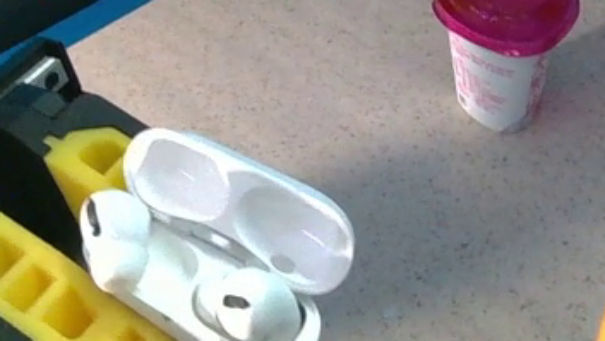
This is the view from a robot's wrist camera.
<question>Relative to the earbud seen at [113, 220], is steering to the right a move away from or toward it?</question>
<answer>away from</answer>
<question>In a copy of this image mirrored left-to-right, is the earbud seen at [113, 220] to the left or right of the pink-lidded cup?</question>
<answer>right</answer>
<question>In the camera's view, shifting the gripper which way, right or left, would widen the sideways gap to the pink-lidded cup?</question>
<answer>left</answer>
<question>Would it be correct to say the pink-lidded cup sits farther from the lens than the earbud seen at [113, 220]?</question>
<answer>yes</answer>
